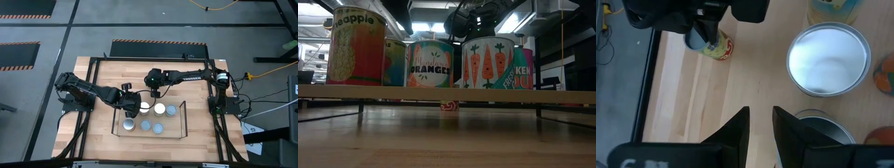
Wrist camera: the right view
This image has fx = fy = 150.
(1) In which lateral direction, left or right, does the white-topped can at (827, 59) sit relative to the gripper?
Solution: Right.
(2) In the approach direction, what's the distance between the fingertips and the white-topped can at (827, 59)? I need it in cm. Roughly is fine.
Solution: 4 cm.
